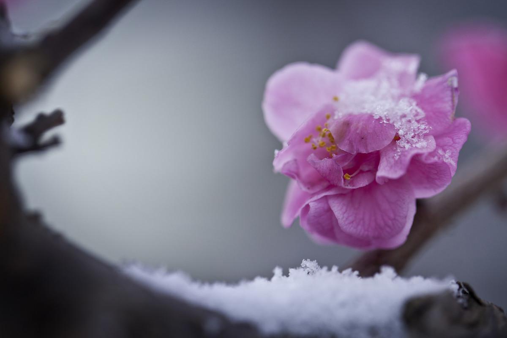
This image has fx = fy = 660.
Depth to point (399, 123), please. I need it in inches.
Approximately 3.2 in.
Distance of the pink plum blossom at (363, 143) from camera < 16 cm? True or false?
true
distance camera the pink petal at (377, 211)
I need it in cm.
The pink petal at (377, 211) sits about 8.0 cm away.
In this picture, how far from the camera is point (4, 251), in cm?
It's about 6.5 cm away.
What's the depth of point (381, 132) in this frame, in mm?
It's roughly 81 mm from the lens.
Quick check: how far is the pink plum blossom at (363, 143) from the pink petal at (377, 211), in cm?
Just about 0.8 cm.
